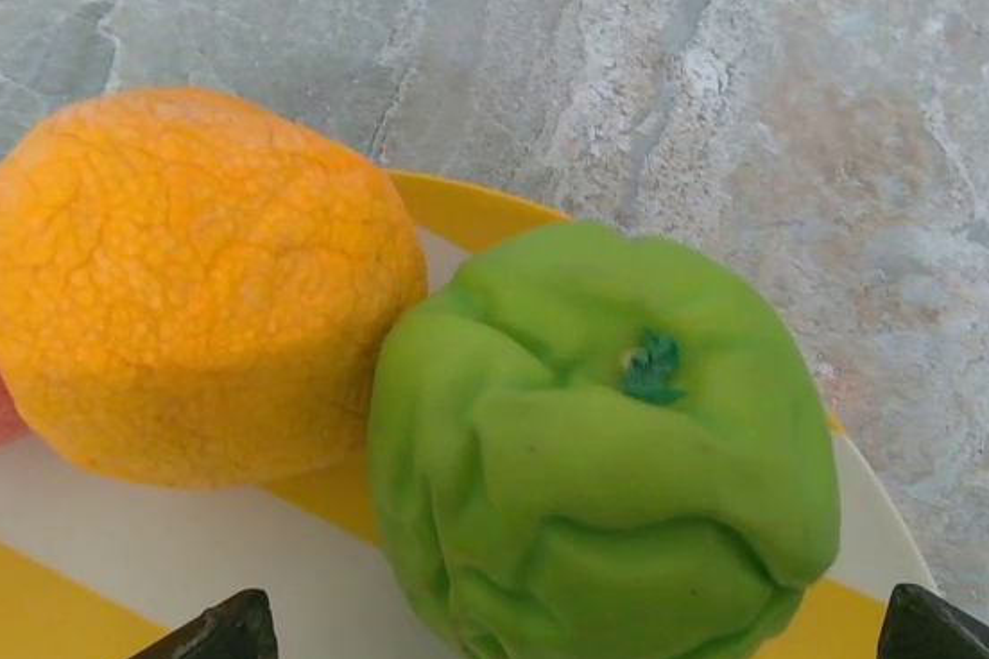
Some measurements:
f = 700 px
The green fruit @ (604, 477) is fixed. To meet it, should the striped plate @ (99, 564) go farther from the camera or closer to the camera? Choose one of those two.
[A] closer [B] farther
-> [A]
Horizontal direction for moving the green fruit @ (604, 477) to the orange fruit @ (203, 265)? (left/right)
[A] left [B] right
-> [A]
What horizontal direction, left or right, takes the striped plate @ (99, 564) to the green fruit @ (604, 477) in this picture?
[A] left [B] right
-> [B]
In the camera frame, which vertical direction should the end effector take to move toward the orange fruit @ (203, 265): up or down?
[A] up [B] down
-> [A]
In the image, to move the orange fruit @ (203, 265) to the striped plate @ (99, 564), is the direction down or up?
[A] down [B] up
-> [A]
